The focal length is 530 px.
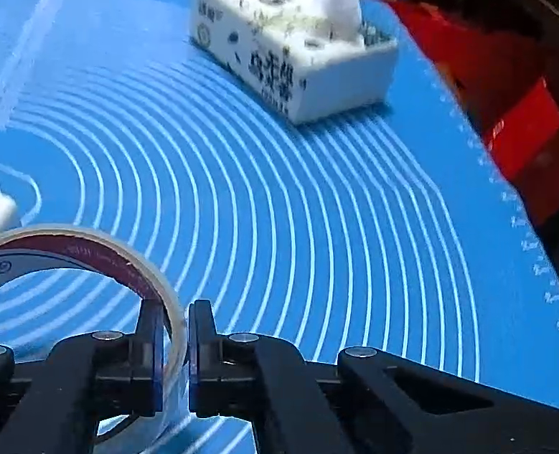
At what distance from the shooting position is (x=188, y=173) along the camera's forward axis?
28.9 cm

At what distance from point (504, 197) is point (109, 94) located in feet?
0.875

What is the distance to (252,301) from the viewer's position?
239mm

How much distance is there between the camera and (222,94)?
350 millimetres

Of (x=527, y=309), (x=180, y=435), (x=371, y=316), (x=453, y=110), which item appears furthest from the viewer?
(x=453, y=110)

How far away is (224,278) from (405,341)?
89 mm

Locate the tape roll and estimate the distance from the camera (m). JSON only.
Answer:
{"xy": [44, 298], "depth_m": 0.215}

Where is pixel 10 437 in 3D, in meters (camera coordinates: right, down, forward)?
(-0.034, 0.028, 0.060)

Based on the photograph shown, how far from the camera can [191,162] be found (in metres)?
0.296

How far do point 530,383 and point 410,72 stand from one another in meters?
0.277

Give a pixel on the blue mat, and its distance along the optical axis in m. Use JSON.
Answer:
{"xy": [252, 204], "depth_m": 0.282}

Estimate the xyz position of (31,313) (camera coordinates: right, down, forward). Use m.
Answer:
(-0.103, 0.038, 0.207)

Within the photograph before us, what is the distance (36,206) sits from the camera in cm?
24.9

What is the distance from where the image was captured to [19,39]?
0.358 m

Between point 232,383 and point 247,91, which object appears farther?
point 247,91

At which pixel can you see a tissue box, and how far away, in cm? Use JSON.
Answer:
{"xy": [295, 54], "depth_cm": 30.9}

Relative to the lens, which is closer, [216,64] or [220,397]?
[220,397]

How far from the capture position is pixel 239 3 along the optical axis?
34.0 cm

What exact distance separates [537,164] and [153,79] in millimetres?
615

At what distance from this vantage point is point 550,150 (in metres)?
0.716
